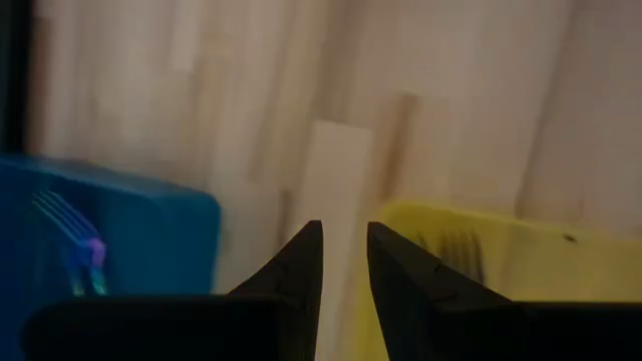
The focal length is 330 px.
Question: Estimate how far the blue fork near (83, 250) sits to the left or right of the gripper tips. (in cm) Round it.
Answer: 21cm left

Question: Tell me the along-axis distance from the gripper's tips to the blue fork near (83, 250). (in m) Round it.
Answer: approximately 0.13m

